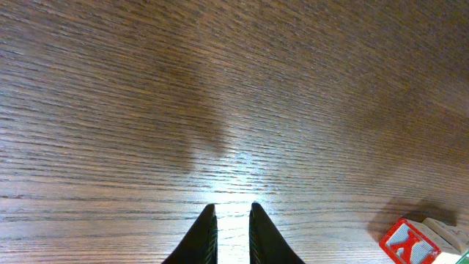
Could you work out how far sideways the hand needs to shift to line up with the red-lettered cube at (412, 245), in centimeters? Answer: right by 12.8 centimeters
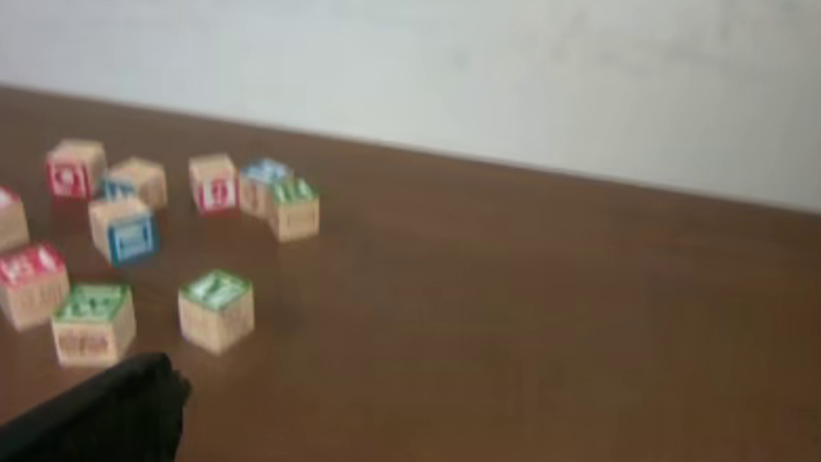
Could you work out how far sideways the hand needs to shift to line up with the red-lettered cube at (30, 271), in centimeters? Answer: left by 27.3 centimeters
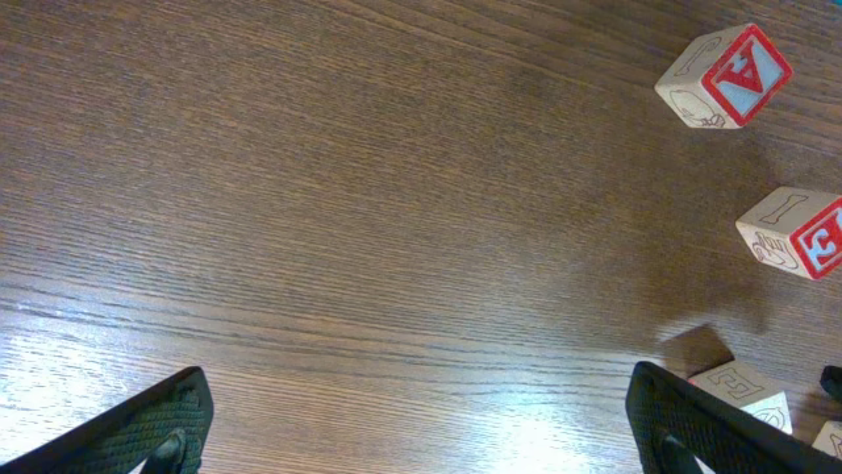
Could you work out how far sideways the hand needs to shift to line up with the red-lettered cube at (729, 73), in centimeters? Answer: right by 12.5 centimeters
